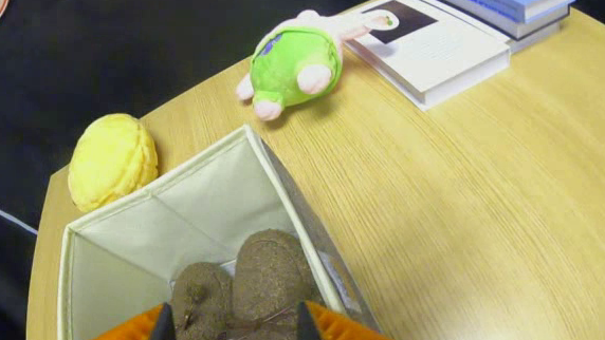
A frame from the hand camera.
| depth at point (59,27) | 515 millimetres |
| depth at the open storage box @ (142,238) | 283 millimetres |
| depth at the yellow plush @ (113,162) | 458 millimetres |
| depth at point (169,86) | 712 millimetres |
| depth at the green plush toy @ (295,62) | 394 millimetres |
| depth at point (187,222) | 281 millimetres |
